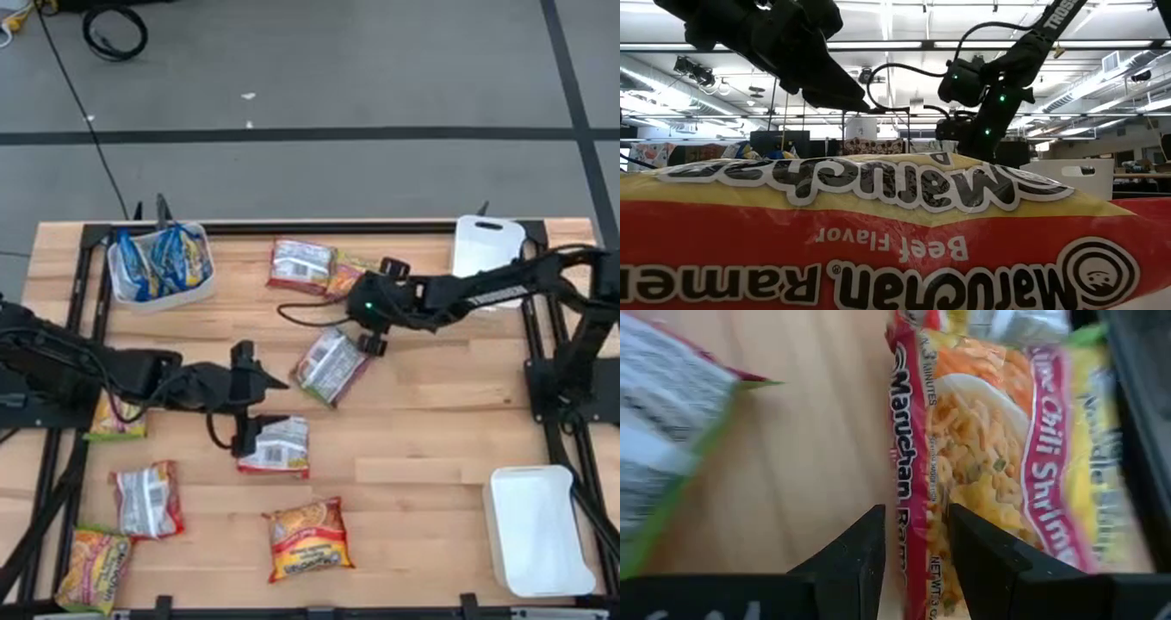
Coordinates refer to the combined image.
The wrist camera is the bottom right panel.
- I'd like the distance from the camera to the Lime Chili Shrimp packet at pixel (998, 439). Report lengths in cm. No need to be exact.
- 12 centimetres.
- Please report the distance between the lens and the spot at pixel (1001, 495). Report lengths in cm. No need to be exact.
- About 11 centimetres.
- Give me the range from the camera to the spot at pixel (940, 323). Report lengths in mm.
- I'd say 132 millimetres.
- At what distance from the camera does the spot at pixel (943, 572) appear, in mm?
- The spot at pixel (943, 572) sits about 102 millimetres away.
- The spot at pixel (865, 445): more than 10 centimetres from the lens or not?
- Yes
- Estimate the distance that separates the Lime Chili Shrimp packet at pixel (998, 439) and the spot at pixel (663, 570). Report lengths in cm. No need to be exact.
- 13 centimetres
